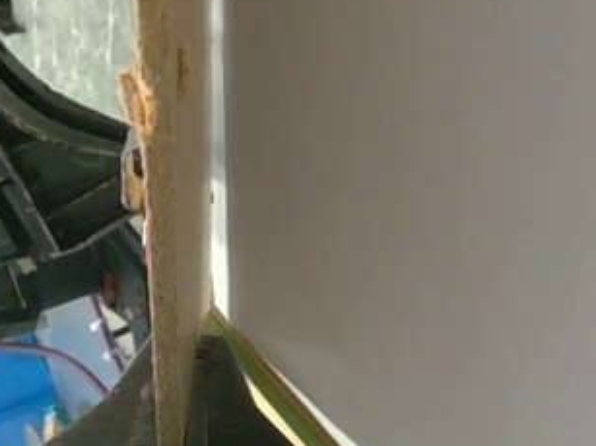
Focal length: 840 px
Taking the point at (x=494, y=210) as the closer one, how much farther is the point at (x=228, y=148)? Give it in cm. 15
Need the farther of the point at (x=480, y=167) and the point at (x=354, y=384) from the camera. point at (x=354, y=384)
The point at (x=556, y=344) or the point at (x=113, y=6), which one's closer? point at (x=556, y=344)
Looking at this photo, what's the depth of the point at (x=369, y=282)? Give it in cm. 35
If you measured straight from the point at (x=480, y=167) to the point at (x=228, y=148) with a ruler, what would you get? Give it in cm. 18
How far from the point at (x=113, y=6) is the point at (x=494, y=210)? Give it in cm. 32
